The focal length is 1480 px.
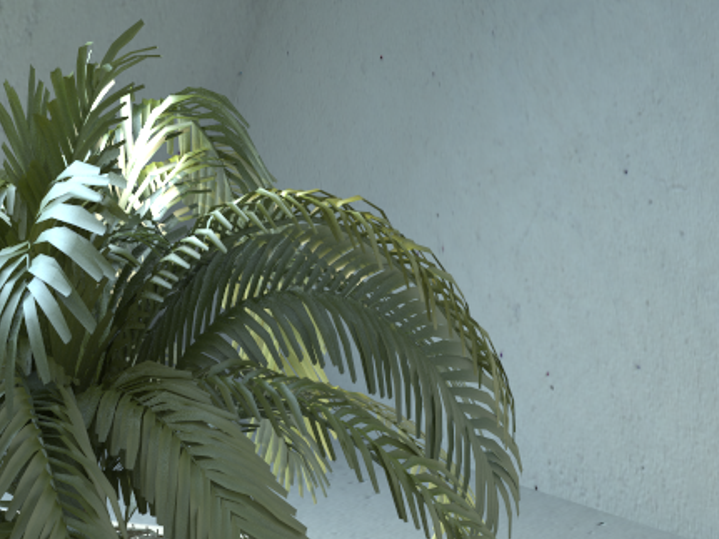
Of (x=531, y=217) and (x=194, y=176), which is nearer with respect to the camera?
(x=194, y=176)

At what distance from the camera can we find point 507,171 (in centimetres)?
245

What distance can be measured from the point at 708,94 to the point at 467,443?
29.0 inches

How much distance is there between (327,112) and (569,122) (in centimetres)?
61

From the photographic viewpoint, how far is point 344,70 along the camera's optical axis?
2.72 metres

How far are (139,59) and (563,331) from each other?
45.7 inches

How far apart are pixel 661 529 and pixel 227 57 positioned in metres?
1.22

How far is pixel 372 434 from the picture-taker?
288cm

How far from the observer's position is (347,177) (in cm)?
278

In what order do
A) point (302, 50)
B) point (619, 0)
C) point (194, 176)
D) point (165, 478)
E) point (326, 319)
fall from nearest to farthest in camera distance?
point (165, 478) → point (326, 319) → point (194, 176) → point (619, 0) → point (302, 50)

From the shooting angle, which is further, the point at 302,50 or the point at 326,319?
the point at 302,50

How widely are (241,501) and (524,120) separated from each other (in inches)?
47.2

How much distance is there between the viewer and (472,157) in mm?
2507

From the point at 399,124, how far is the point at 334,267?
1.05m

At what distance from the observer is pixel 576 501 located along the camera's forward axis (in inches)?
98.3

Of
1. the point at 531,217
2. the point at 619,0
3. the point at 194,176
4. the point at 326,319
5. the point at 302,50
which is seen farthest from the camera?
the point at 302,50

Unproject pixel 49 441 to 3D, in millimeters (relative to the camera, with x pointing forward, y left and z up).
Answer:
(1497, 313, -173)

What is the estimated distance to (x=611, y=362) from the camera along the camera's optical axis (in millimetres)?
2369

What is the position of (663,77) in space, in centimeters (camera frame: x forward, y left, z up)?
(217, -44, 28)

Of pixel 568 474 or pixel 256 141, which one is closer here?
pixel 568 474

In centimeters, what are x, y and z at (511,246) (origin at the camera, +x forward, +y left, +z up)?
(248, -25, 4)

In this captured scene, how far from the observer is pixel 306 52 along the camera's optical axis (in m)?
2.79

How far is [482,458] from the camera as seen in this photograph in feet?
5.50
